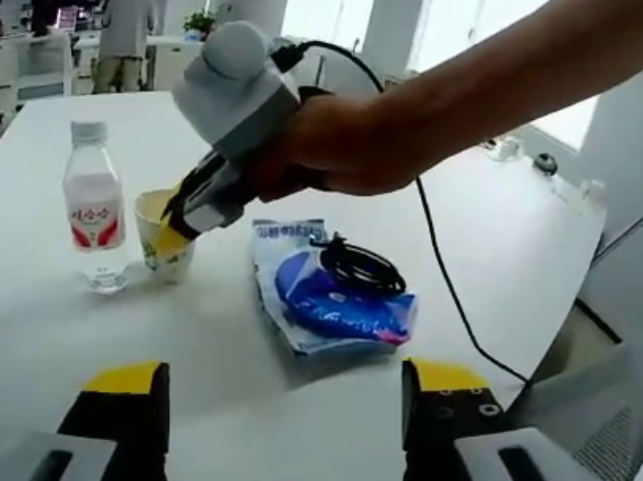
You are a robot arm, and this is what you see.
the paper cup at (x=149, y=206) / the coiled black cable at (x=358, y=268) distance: 25.6 cm
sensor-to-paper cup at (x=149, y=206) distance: 32.5 cm
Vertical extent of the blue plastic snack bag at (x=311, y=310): 3.6 cm
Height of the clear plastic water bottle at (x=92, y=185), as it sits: 16.9 cm
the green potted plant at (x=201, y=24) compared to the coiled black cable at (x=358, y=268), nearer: the coiled black cable
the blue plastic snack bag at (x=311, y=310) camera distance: 31.8 cm
